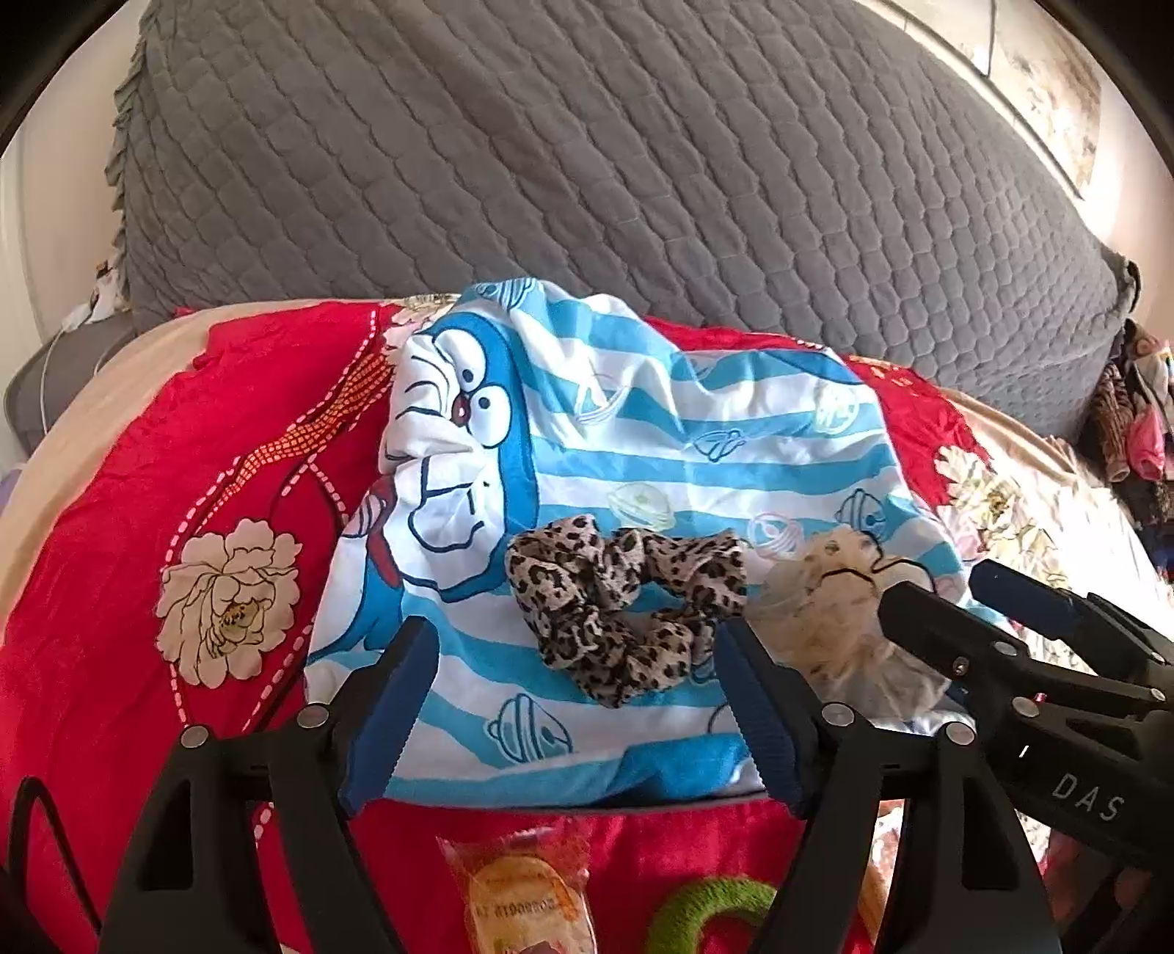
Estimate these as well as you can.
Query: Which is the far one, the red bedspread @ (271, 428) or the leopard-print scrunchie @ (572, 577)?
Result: the red bedspread
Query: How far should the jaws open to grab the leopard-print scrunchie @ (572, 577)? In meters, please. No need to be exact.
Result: 0.09 m
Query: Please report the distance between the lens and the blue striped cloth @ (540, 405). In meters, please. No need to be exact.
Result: 0.25 m
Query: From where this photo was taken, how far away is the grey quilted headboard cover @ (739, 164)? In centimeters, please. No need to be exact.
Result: 37 cm
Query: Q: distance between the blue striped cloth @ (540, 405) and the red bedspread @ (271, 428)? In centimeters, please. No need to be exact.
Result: 17 cm
